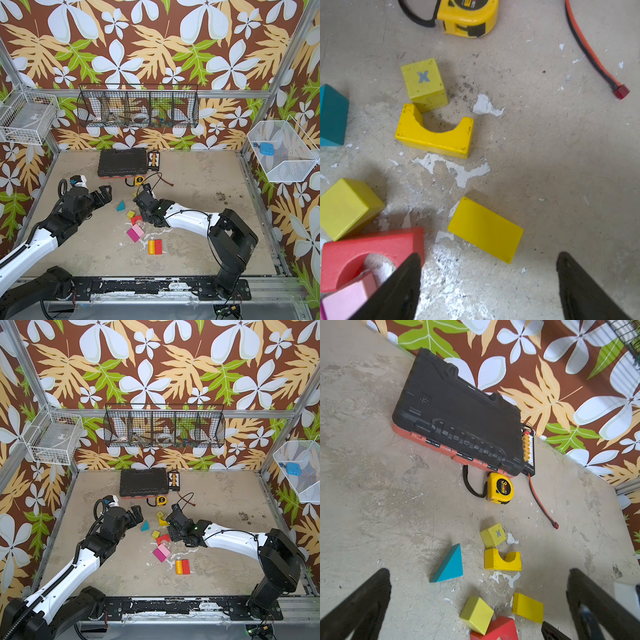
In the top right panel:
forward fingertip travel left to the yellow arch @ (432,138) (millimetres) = 78
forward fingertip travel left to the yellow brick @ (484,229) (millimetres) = 52
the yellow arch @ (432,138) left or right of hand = left
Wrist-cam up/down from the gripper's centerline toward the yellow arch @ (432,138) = up
